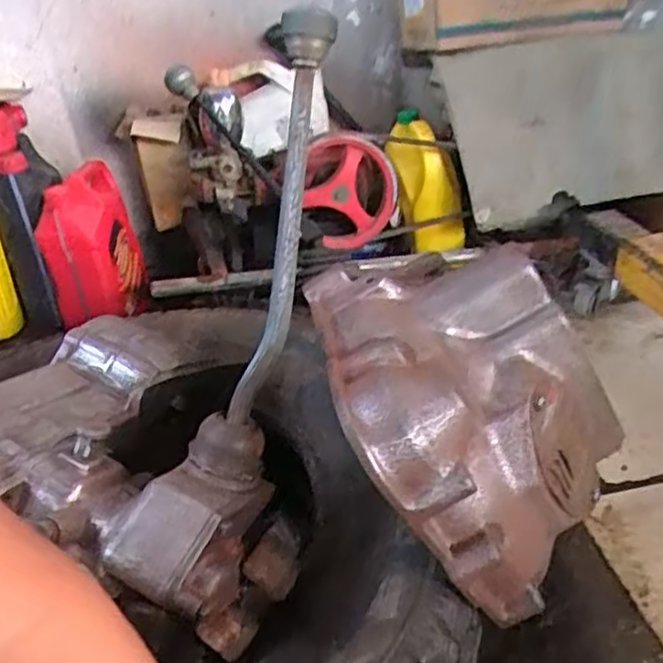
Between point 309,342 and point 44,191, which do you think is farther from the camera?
point 44,191

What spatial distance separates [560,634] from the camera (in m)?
0.652

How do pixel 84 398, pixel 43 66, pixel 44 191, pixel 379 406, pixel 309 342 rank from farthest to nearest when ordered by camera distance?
pixel 43 66, pixel 44 191, pixel 309 342, pixel 84 398, pixel 379 406

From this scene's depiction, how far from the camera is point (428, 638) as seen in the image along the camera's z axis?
0.514 meters

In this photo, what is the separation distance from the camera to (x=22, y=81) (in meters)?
1.214

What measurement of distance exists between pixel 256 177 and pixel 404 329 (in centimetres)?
63.1

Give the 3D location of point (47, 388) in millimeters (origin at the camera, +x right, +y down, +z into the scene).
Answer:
(-273, 55, 669)

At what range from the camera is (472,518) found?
0.534 meters

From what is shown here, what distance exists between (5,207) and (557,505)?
40.23 inches

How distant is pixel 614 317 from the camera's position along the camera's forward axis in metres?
1.157

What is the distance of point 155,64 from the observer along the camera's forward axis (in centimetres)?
128.4

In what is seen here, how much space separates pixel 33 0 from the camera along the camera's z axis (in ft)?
3.815

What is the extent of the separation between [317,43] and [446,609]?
0.429 meters

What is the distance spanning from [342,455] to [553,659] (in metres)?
0.270

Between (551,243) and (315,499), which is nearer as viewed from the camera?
(315,499)

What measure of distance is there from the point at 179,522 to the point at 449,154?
0.857 meters

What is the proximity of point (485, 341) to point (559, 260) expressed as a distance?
776mm

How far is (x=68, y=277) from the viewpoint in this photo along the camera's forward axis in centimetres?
116.3

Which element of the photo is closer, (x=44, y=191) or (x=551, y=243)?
(x=44, y=191)

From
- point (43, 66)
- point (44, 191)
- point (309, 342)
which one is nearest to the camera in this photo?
point (309, 342)

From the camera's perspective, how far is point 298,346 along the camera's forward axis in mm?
844

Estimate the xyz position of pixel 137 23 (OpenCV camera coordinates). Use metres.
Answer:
(-0.344, -0.548, 1.240)

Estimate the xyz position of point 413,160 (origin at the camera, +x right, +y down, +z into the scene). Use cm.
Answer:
(14.0, -29.1, 118.9)
